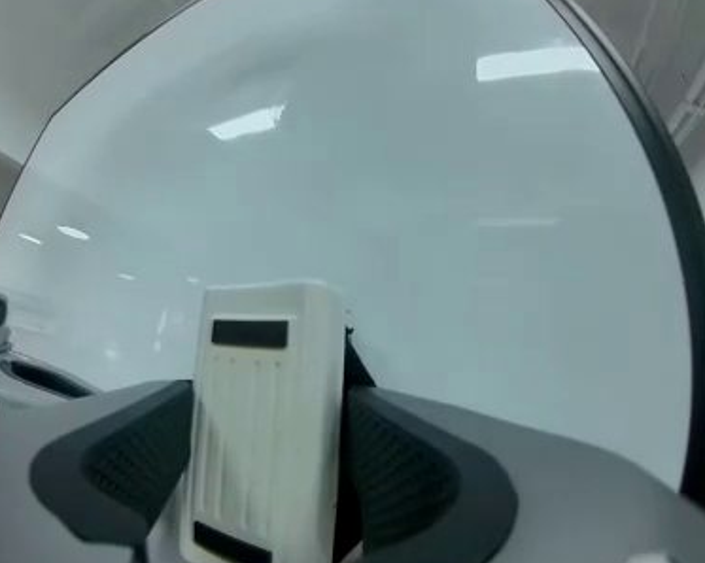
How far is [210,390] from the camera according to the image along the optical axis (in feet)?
0.332

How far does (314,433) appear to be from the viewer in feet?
0.325

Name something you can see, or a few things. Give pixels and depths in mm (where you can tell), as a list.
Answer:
- board (418, 186)
- eraser (267, 437): 99 mm

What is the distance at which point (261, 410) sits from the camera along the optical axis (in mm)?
100

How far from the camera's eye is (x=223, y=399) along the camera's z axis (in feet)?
0.330
